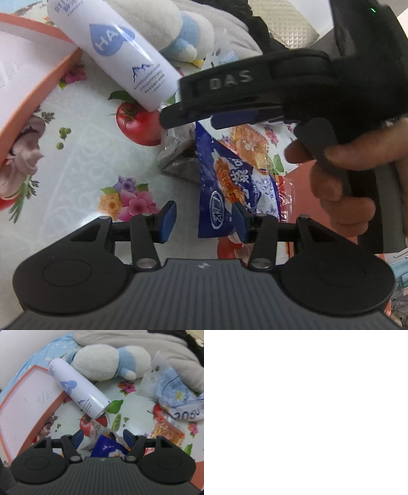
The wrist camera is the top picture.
### How far would I have to move to get from the spot at <294, 194> to the blue snack packet seen at <231, 184> in a straight line in mm?
165 mm

### Tell me: the spot at <183, 223> or the spot at <294, 194>, which is nearer the camera?
the spot at <183, 223>

### In terms of distance to the camera, which is greater: the spot at <292, 237> or the blue snack packet seen at <231, 184>?
the blue snack packet seen at <231, 184>

### Say which is nearer to the lens: the spot at <214, 23> or the spot at <133, 10>.
the spot at <133, 10>

### How far from the spot at <183, 223> is the spot at <292, 237> in mm?
109 mm

### Work out how far the spot at <99, 40> is from the camera's viewpoint. I need it in mm.
144 mm

### At what distance from the camera does the spot at <136, 134> appear in mm?
199 mm

